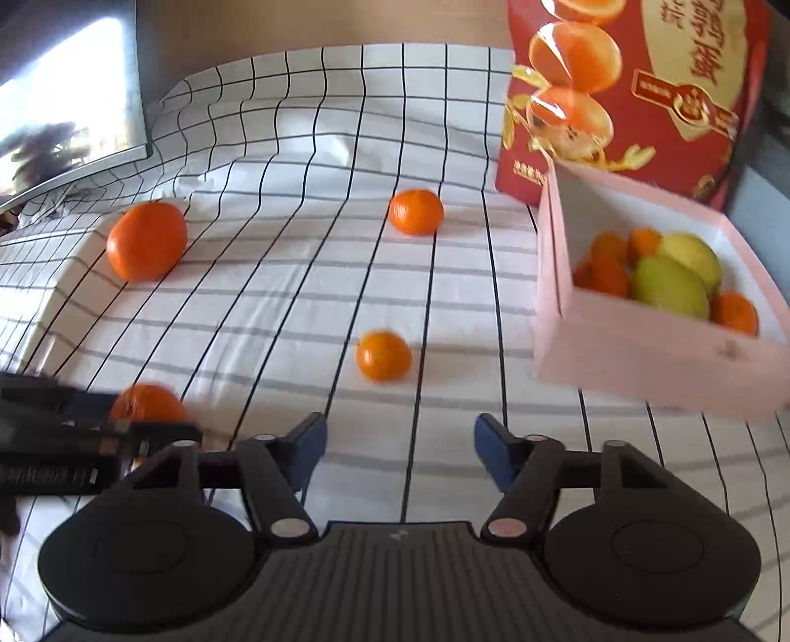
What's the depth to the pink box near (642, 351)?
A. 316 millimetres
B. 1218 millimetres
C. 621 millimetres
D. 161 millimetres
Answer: D
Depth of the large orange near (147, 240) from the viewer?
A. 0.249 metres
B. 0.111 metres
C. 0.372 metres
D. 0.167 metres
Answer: A
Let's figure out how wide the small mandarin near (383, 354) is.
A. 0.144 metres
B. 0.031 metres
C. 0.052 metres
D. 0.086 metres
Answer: B
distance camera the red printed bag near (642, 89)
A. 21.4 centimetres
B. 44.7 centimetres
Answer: A
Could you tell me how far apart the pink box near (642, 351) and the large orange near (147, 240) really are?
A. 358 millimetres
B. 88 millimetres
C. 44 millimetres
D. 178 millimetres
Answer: A
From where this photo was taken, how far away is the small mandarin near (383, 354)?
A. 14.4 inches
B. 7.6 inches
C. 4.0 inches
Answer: B
